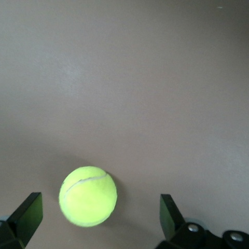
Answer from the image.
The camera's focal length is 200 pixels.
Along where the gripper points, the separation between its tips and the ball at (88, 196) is 1.8 inches.
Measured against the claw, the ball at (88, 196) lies left.
